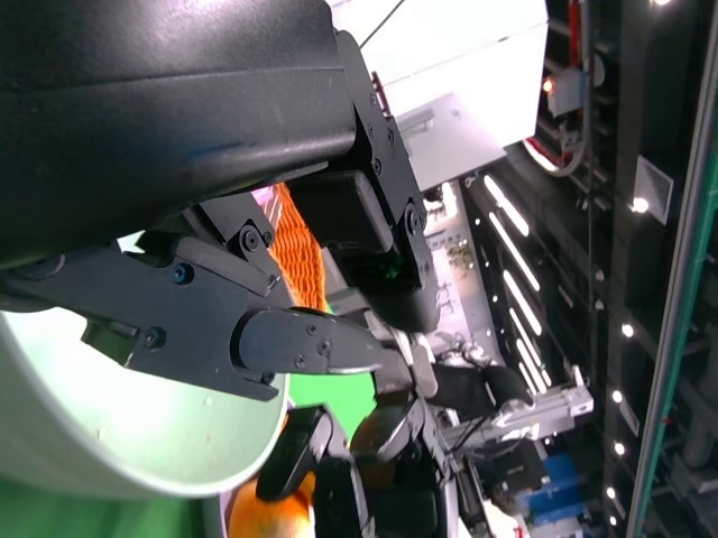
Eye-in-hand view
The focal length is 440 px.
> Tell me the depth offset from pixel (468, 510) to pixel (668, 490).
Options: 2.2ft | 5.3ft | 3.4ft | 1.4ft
5.3ft
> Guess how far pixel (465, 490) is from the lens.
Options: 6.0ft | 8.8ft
8.8ft
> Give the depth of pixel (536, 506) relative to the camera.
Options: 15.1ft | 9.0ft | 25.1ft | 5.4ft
15.1ft
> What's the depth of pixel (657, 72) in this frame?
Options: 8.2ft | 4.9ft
8.2ft
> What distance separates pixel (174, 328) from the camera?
0.3ft
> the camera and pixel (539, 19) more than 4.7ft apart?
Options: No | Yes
Yes
